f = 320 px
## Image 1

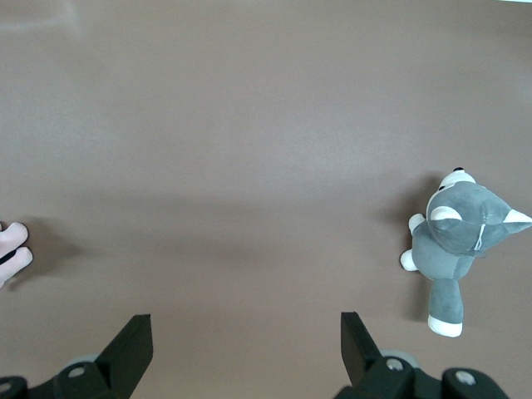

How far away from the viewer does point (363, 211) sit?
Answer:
About 624 millimeters
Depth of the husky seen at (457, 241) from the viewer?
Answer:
About 492 millimeters
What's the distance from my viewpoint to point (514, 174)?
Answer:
About 606 millimeters
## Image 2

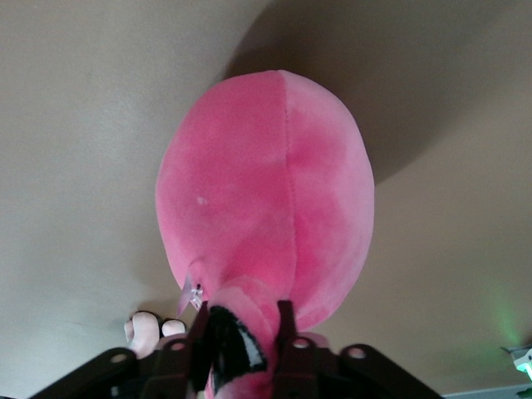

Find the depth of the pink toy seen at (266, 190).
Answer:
About 145 millimeters
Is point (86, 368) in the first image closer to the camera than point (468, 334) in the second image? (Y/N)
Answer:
Y
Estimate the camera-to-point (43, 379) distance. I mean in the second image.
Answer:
About 1005 millimeters
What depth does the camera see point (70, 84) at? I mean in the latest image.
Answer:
About 245 millimeters
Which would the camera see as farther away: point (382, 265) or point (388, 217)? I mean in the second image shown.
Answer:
Point (382, 265)
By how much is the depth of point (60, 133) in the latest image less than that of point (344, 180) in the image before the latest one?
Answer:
339 millimeters
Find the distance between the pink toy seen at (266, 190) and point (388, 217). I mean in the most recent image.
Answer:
About 209 millimeters
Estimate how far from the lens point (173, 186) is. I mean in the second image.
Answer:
About 159 millimeters
